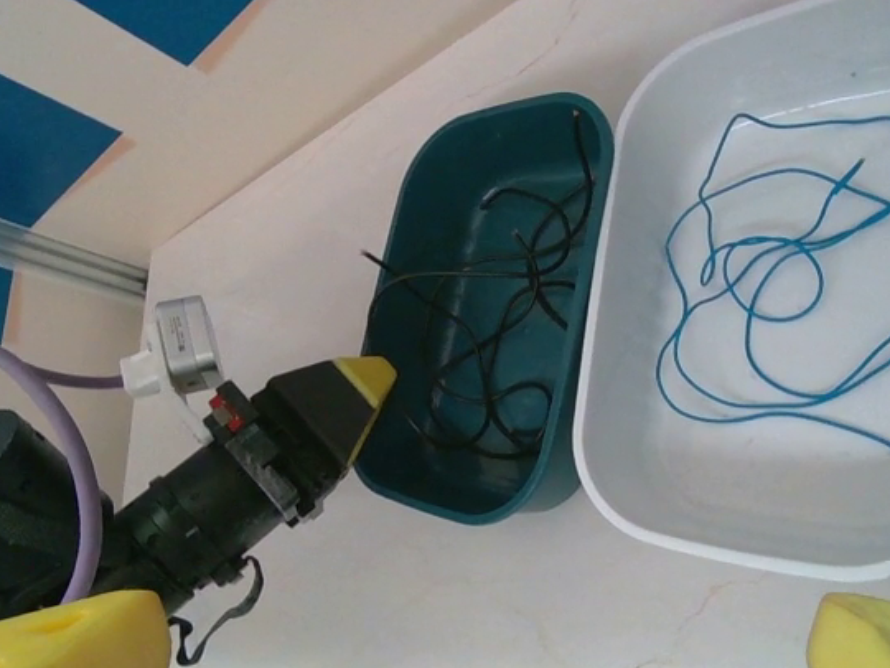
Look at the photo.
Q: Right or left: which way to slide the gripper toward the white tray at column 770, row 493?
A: Right.
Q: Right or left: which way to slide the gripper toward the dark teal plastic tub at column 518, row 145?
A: Right.
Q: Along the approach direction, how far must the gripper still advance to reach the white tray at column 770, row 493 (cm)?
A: 18.8 centimetres.
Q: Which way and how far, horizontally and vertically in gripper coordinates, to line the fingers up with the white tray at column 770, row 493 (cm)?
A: 13.7 centimetres to the right, then 11.0 centimetres down.
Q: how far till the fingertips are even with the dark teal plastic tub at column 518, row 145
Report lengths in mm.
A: 373 millimetres.
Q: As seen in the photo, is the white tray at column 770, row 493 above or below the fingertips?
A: Above.
